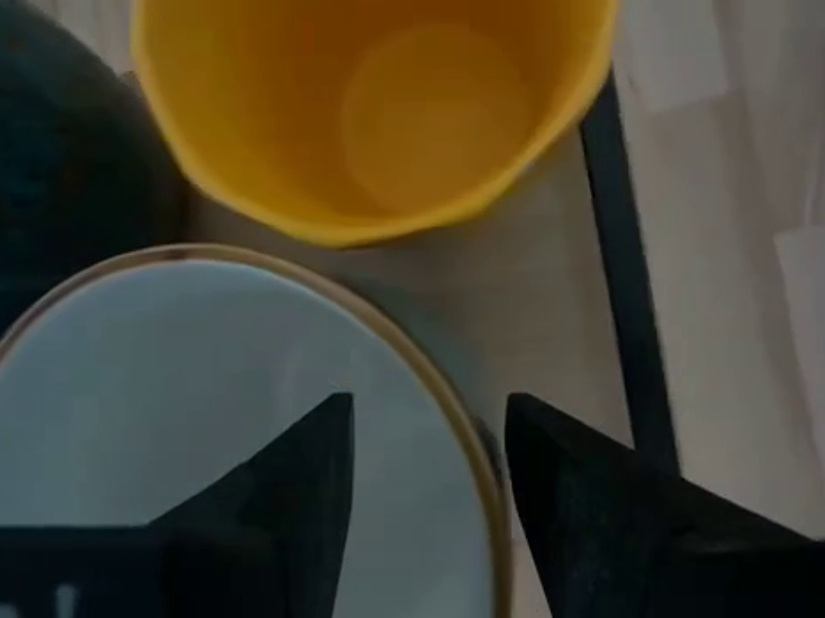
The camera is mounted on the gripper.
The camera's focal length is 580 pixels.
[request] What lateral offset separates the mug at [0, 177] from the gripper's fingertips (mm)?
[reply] 89 mm to the left or so.
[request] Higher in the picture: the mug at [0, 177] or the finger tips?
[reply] In the picture, the mug at [0, 177] appears higher than the finger tips.
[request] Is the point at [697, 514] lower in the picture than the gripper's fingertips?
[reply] Yes.
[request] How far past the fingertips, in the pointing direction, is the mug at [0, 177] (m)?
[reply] The mug at [0, 177]: 0.022 m.
